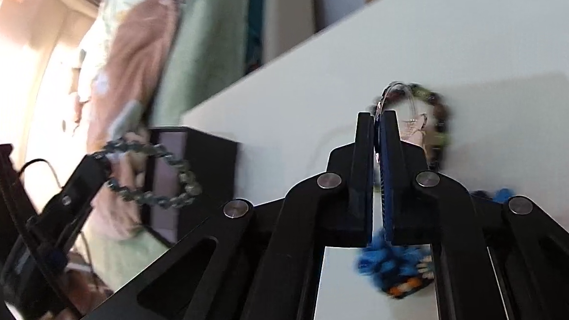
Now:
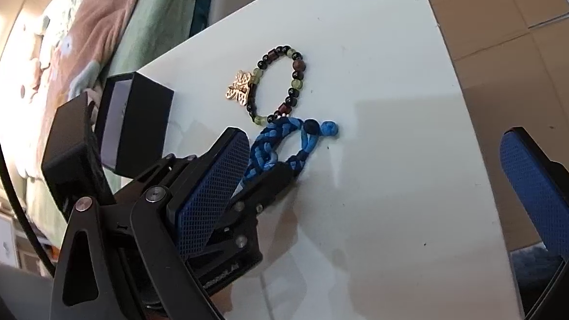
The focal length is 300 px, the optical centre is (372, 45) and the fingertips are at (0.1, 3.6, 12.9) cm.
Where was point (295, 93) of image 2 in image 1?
[440, 152]
